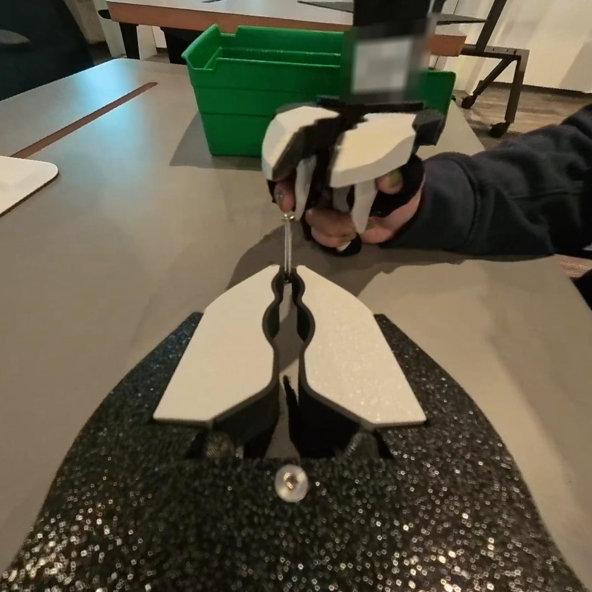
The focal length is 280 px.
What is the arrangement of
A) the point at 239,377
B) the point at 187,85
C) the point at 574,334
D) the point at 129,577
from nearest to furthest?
the point at 129,577 → the point at 239,377 → the point at 574,334 → the point at 187,85

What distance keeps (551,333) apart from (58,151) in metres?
0.54

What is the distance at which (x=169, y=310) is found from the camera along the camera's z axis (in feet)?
0.66

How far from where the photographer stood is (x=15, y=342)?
176mm

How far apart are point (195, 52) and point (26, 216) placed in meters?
0.24

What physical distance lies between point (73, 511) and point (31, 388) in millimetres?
159

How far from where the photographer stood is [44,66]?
33.10 inches

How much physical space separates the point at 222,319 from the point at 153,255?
17.8cm

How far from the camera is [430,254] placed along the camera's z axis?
26.1 cm

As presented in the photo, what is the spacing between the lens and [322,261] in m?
0.25

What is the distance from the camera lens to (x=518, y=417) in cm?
17.2

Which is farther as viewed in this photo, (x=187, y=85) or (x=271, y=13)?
(x=271, y=13)

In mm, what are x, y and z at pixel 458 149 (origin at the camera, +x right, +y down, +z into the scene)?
(239, -217, 414)

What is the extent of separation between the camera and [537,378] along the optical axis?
189 millimetres

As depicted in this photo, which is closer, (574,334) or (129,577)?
(129,577)

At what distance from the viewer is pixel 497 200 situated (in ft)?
0.79

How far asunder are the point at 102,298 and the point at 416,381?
0.22 metres

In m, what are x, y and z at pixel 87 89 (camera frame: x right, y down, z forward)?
(-0.379, -0.376, 0.487)

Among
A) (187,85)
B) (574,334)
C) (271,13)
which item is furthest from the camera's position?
(271,13)

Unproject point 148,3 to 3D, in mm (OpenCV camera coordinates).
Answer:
(-324, -644, 588)

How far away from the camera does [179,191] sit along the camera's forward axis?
300mm

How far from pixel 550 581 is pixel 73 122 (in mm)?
585

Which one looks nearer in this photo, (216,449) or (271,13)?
(216,449)
